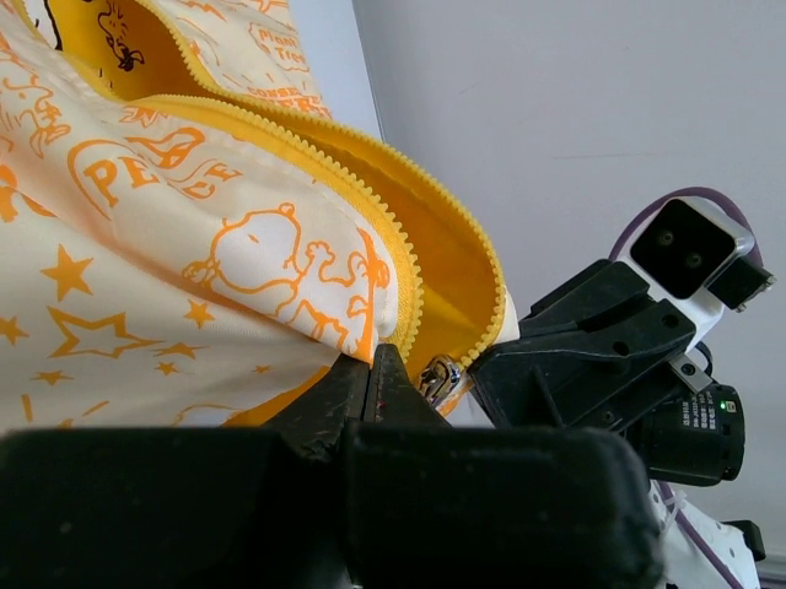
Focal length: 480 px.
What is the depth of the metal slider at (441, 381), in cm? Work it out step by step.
Actual size ≈ 1.1 cm
Endpoints: (427, 367), (450, 390)
Size in pixels = √((450 - 427)² + (390 - 367)²) = 33 px
Depth = focal length · actual size / size in pixels = 480 · 1.1 / 33 = 16.0 cm
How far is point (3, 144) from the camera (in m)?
0.118
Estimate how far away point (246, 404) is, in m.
0.142
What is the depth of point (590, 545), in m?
0.030
